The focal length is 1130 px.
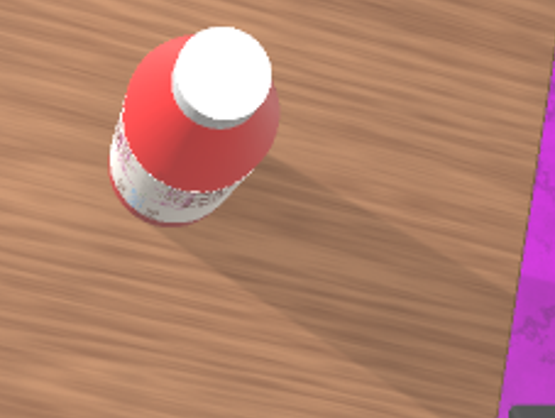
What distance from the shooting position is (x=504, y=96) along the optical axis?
0.537 metres

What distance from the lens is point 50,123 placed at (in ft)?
1.612

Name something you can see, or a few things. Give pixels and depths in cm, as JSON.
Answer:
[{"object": "bottle", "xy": [191, 125], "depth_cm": 36.8}]

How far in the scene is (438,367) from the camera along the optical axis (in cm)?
51.0

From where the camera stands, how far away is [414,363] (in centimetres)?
50.8

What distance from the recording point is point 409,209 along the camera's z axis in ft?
1.702

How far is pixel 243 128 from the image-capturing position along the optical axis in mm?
373
